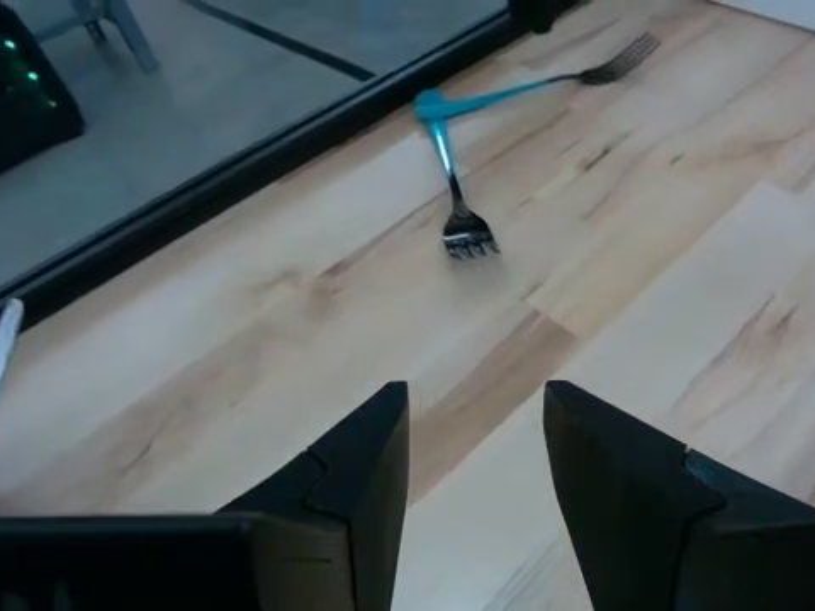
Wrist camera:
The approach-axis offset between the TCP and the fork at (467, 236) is 19.8 cm.
